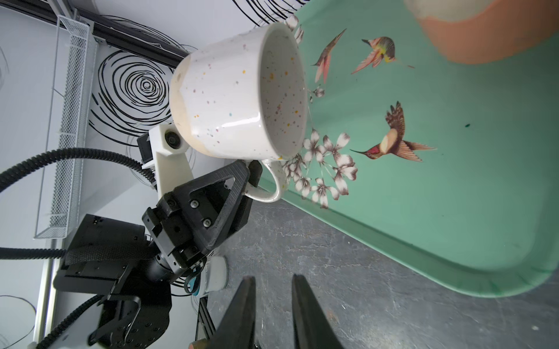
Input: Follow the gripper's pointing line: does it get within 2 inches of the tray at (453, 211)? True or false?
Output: false
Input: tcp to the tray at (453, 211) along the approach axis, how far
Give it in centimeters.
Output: approximately 6.7 centimeters
